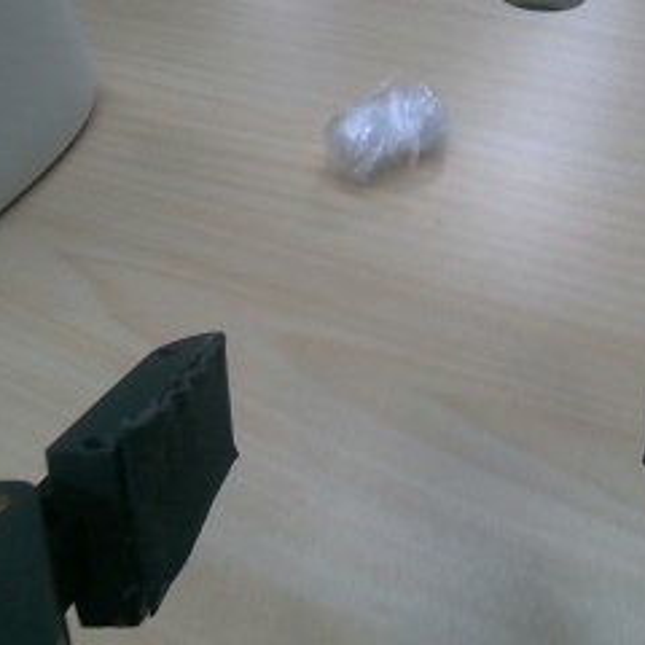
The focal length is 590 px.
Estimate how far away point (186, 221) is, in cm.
21.0
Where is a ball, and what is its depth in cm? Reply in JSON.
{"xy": [382, 130], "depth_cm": 22.1}
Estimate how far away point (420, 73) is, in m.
0.266
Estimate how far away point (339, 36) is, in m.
0.287
